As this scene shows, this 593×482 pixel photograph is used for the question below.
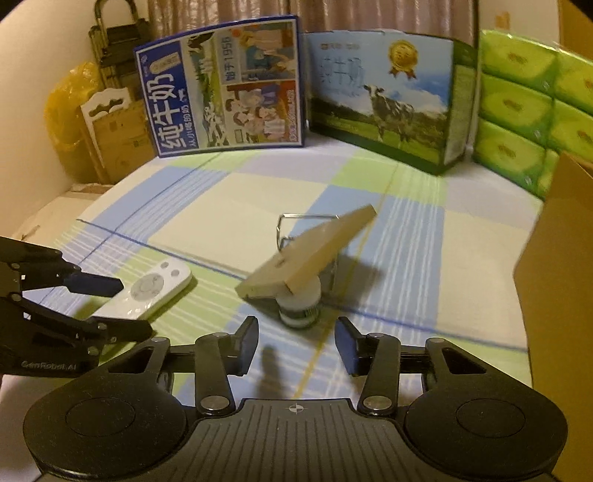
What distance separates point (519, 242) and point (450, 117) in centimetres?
18.0

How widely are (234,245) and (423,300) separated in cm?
17.4

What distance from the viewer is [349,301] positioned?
0.662 ft

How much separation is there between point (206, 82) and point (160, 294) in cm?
34.4

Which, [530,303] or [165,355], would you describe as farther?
[530,303]

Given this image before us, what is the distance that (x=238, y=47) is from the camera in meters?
0.319

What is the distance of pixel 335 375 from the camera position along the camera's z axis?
15.9cm

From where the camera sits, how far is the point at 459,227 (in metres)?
0.258

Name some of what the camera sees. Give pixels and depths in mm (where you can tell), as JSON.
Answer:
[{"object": "wire stand", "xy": [310, 216]}, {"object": "brown cardboard box", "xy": [556, 267]}, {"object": "small white jar", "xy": [300, 308], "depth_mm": 172}, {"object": "yellow bag", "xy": [63, 111]}, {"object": "remote", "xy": [150, 293], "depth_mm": 203}, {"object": "tilted wooden board", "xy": [315, 252], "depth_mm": 151}]

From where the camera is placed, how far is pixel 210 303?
0.208 m

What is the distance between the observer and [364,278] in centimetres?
21.8

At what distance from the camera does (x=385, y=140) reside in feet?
1.240

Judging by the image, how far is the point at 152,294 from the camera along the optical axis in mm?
203

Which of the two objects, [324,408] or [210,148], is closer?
[324,408]

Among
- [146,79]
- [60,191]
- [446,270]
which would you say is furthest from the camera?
[60,191]

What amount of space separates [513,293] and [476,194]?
0.579ft

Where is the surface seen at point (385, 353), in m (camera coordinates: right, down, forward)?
(0.029, 0.031, 0.082)

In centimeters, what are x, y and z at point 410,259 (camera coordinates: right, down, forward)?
(10.1, 0.2, 22.9)
